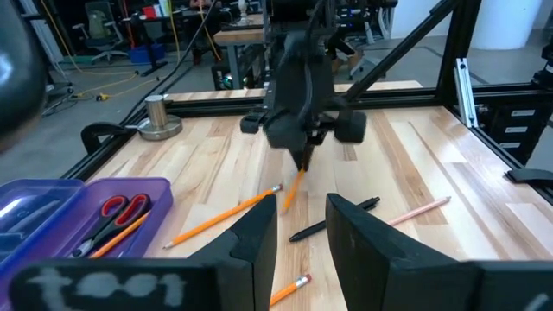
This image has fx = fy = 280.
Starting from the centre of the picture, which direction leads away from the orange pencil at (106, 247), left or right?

right

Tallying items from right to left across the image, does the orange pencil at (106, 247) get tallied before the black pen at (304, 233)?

no

